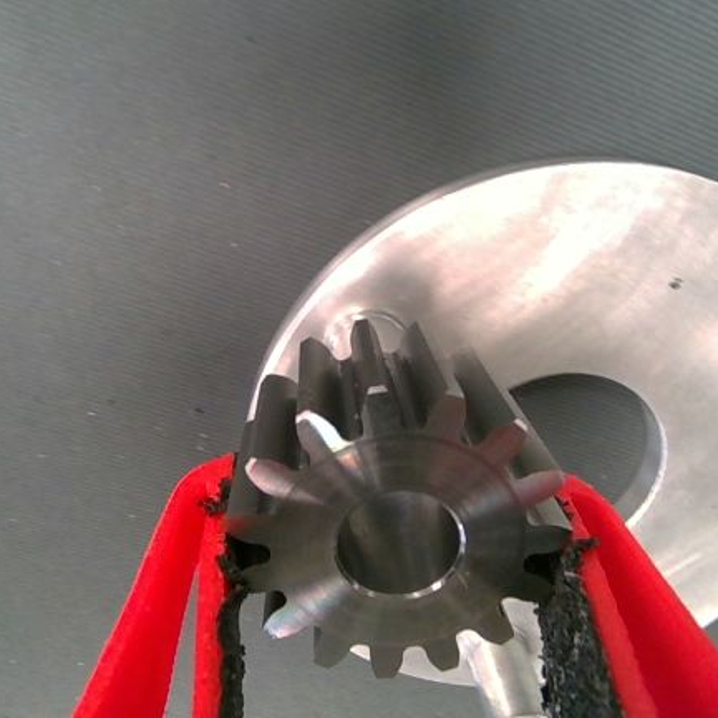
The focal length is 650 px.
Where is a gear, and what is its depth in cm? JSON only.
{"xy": [388, 518], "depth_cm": 7.7}
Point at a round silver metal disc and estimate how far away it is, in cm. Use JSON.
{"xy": [647, 277], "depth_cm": 12.8}
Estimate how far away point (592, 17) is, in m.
0.12
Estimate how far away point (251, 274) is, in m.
0.13
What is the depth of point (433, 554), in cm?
7.8
